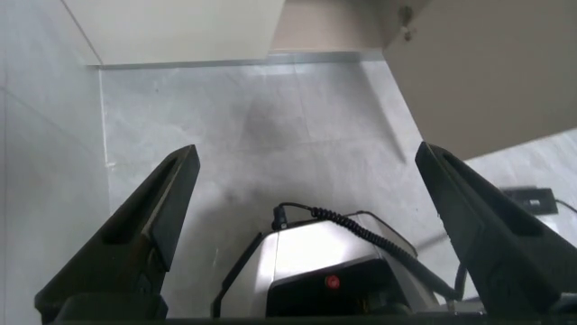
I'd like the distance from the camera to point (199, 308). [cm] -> ~72.5 centimetres
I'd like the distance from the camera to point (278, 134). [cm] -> ~86.2 centimetres
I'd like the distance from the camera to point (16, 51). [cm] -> ~43.1 centimetres
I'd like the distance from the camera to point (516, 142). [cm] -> ~61.1 centimetres
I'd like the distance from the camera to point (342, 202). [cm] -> ~87.0 centimetres
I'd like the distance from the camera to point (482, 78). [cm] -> ~63.8 centimetres
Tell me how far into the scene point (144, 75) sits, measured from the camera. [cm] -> ~79.5 centimetres
